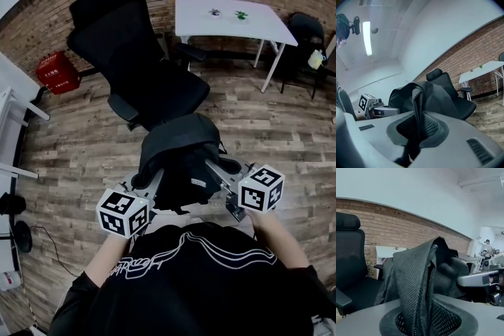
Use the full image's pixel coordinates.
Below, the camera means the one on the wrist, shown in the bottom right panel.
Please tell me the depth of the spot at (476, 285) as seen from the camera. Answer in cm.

15 cm

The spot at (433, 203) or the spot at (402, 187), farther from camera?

the spot at (433, 203)

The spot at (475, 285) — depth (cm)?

15 cm

